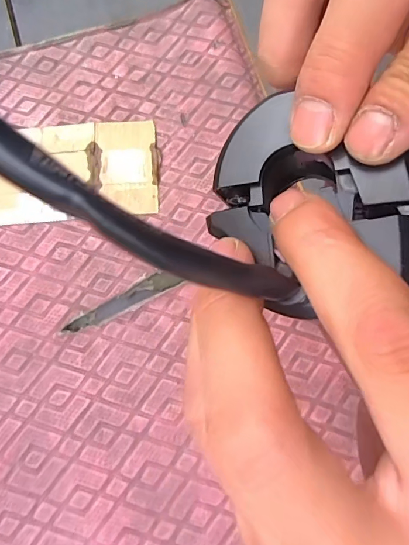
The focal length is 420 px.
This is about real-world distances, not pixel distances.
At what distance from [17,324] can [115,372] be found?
0.442 ft

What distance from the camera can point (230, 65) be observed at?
56.8cm

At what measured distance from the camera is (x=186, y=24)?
1.881 feet

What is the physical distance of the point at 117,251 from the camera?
0.544 m

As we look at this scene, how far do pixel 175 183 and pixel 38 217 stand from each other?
0.187m

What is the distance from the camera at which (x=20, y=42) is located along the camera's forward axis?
566mm

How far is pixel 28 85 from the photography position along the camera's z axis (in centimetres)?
55.6

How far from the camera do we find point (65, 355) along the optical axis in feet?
1.734

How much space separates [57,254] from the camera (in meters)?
0.539

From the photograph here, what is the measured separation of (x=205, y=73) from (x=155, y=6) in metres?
0.141

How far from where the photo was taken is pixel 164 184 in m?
0.556

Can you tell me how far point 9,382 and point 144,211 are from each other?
10.20 inches

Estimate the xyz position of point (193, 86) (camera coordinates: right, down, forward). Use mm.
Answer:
(-15, -270, 568)

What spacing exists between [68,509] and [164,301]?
0.803ft

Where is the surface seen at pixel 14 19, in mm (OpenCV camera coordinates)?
(-290, -384, 567)

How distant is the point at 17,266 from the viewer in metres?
0.537

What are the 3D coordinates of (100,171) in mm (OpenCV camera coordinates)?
(-141, -138, 548)

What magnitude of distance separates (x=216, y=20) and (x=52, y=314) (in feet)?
1.560
